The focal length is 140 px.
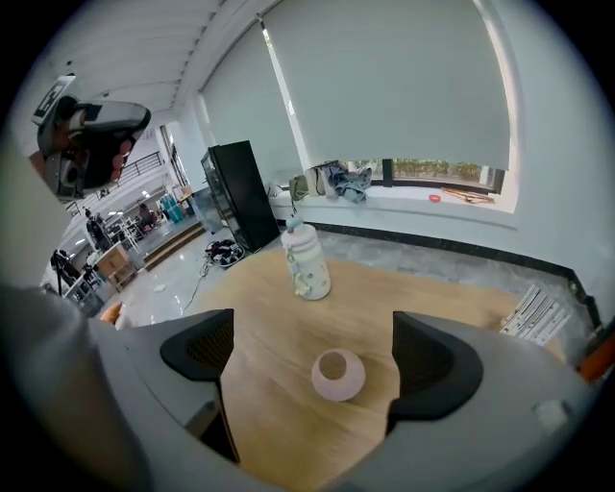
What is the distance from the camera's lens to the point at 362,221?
1167 millimetres

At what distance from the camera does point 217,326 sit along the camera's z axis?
0.262ft

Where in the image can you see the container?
(338,376)

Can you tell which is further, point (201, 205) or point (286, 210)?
point (201, 205)

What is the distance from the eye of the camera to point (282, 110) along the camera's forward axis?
1164 mm

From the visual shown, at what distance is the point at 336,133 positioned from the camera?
3.467 ft

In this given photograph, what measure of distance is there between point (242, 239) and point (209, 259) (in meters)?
0.621

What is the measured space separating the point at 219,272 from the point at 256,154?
5.113 feet

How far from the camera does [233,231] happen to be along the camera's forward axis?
5.075 ft

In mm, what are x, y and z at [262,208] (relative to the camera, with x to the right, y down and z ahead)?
(-488, -352, 1438)

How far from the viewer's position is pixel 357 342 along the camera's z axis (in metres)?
0.216

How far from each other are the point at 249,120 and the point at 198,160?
1742 millimetres

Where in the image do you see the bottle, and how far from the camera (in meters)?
(306, 262), 0.258 meters

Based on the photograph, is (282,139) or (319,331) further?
(282,139)

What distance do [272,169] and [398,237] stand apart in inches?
64.31

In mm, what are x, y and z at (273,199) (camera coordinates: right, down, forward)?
(-437, -510, 1665)

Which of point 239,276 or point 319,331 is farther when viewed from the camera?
point 239,276

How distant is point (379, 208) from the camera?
1.010 m

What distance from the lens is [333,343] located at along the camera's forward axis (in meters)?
0.226
